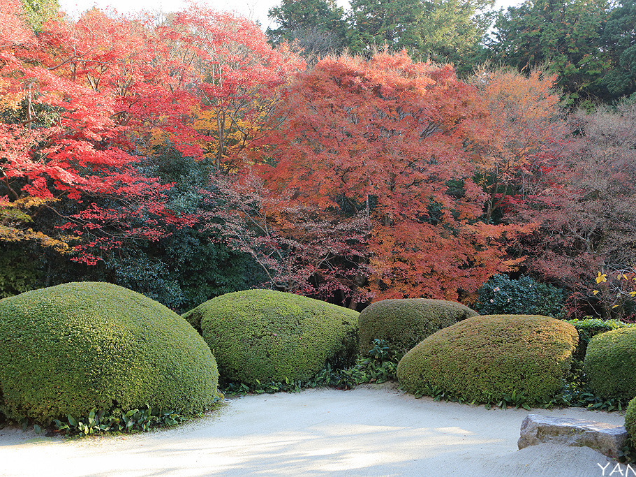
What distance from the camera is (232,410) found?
533 cm

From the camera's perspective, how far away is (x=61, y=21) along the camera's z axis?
10.7m

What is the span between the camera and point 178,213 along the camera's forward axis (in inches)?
413

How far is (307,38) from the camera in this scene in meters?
21.7

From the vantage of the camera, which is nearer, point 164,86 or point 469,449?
point 469,449

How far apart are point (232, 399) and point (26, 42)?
27.0ft

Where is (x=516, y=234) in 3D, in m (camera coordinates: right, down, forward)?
(5.01, -0.11, 12.71)

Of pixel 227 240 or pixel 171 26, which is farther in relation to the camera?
pixel 171 26

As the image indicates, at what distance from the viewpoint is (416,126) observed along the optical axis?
1106 cm

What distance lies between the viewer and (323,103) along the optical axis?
10.7 m

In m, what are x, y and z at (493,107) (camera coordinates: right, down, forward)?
(5.28, -3.94, 15.14)

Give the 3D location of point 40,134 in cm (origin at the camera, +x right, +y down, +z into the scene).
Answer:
(-489, -183, 878)

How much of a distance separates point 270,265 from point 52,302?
6.33m

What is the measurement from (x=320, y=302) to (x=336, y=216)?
4652 millimetres

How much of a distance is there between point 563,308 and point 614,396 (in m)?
7.13

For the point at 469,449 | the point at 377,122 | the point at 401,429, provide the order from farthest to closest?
the point at 377,122 > the point at 401,429 > the point at 469,449

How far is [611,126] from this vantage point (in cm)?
1383

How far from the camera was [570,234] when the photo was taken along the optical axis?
498 inches

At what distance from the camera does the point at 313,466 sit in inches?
134

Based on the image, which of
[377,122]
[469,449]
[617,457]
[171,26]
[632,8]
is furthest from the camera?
[632,8]

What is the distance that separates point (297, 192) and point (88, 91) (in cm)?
472

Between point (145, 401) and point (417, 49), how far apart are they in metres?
19.7

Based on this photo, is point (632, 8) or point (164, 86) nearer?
point (164, 86)
